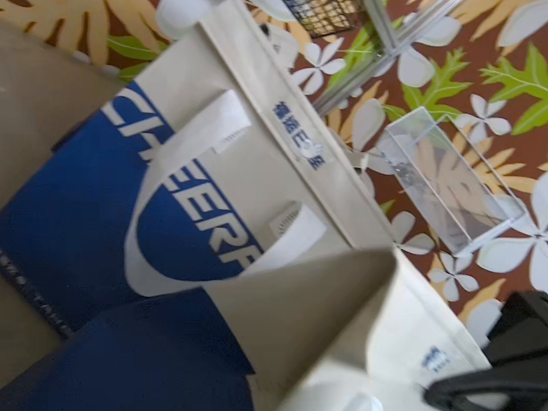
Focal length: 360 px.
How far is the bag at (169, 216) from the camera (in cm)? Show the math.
Actual size ≈ 26.7 cm
Edges: (35, 307), (318, 116)
Apparent size = √((318 − 35)² + (307 − 116)²) = 341 px
Distance = focal length × actual size ÷ apparent size = 360 × 26.7 ÷ 341 = 28.2 cm
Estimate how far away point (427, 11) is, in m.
0.793
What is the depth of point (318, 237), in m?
0.261
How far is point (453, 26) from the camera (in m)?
0.789
